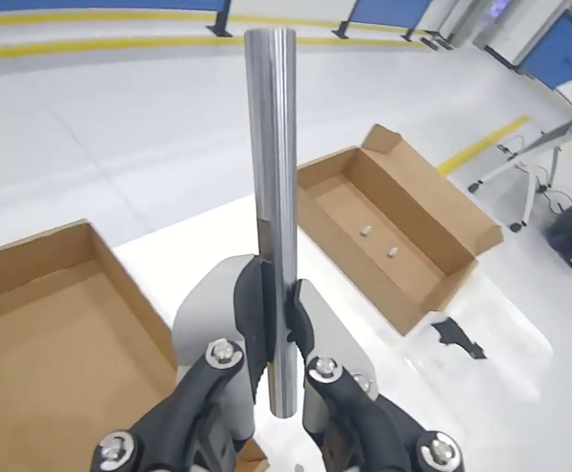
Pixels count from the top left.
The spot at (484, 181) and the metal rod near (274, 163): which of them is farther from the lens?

Probably the spot at (484, 181).

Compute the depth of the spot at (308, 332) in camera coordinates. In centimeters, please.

Close to 10.1 centimeters.

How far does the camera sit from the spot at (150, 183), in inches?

Approximately 52.6 inches.

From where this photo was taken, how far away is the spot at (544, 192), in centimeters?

Looks like 314.5 centimeters.

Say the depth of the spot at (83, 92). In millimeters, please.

Maybe 1520 millimeters.

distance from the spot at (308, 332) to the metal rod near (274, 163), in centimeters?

About 5.8 centimeters, straight-line.

